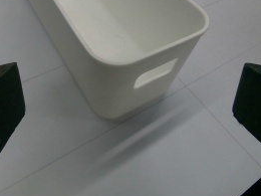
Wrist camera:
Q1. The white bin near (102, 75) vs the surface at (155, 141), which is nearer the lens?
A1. The white bin near (102, 75).

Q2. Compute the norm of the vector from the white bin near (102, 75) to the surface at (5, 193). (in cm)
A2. About 12.8 cm.

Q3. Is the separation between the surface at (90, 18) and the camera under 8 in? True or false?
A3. False.

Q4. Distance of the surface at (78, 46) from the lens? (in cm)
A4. About 14.6 cm.

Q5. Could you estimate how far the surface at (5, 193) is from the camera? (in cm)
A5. About 17.1 cm.

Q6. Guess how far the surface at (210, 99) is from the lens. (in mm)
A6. About 243 mm.

